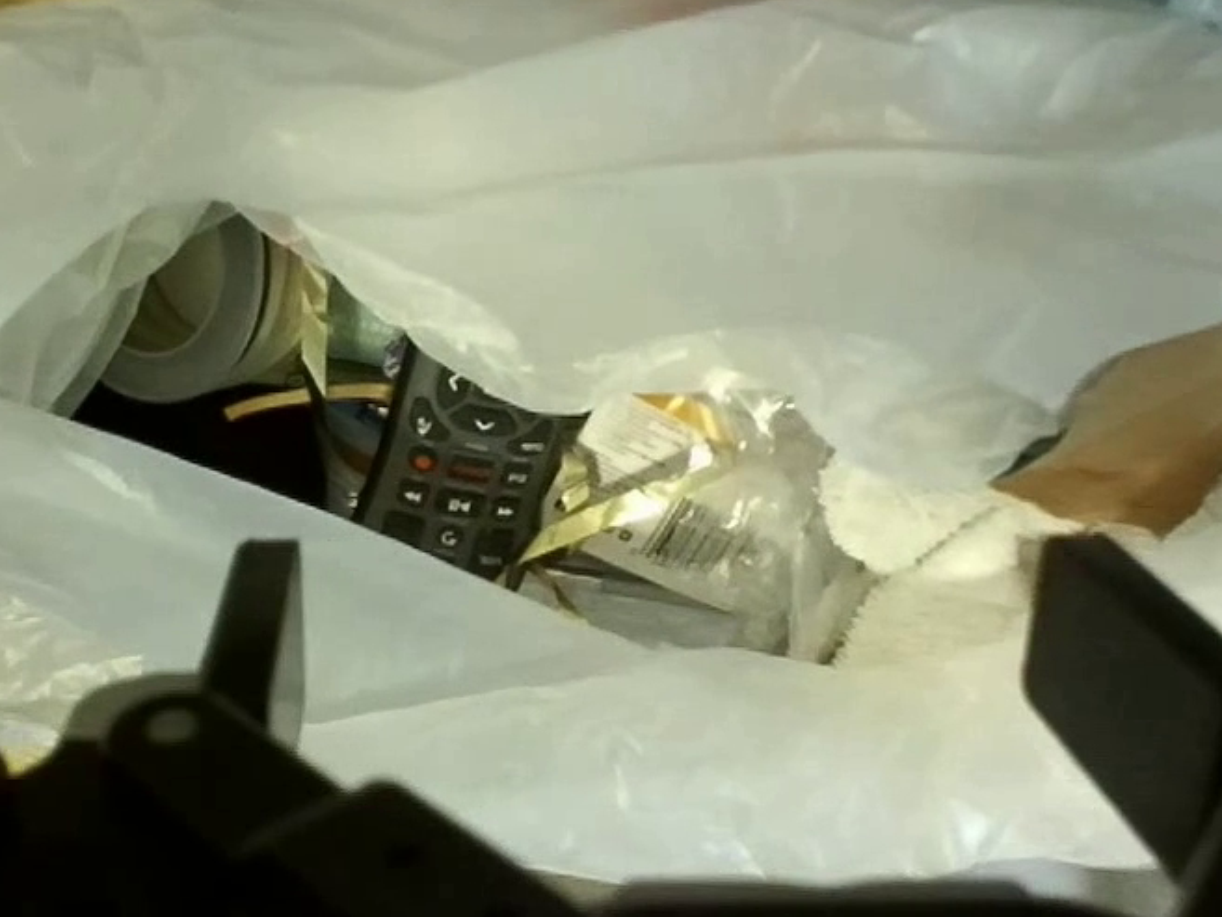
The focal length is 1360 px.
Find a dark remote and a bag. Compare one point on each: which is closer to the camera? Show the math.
Dark remote: at (454, 497), depth ≈ 36.3 cm
Bag: at (860, 177), depth ≈ 20.7 cm
Compare the depths: 20.7 < 36.3
Answer: bag
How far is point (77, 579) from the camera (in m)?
0.283
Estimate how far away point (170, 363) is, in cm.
35.7
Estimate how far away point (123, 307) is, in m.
0.342
